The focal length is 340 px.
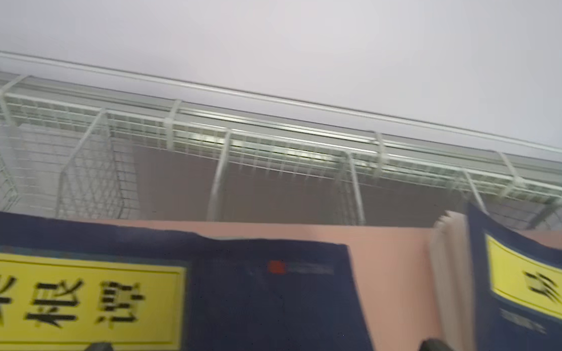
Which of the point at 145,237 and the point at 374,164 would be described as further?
the point at 374,164

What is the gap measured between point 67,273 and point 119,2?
0.226 meters

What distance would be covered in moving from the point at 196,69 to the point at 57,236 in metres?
0.205

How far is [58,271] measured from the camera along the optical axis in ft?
0.400

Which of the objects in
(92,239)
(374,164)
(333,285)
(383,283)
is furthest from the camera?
(374,164)

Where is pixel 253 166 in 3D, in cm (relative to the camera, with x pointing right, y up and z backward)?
(-2.7, 0.9, -32.6)

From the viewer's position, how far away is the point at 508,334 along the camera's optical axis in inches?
6.10

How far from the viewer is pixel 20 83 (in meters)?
0.292

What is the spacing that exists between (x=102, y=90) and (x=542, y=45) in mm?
378

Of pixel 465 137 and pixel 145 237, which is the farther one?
pixel 465 137

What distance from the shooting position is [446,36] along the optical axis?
0.933ft

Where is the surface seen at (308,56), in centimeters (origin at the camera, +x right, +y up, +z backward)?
(2.3, 9.7, -29.4)

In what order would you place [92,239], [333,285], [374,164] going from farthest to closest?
1. [374,164]
2. [333,285]
3. [92,239]

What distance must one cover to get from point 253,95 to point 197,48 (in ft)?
0.204

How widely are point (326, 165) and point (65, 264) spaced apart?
24.1 centimetres

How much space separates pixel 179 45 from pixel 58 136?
0.145m

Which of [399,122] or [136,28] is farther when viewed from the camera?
[399,122]

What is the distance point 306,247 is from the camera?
0.532 feet

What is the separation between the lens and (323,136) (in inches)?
12.71

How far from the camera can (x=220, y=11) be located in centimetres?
27.2

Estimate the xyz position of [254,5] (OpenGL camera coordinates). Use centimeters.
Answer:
(-2.2, 12.9, -27.1)

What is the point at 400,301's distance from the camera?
0.180 m

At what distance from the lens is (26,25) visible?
273mm
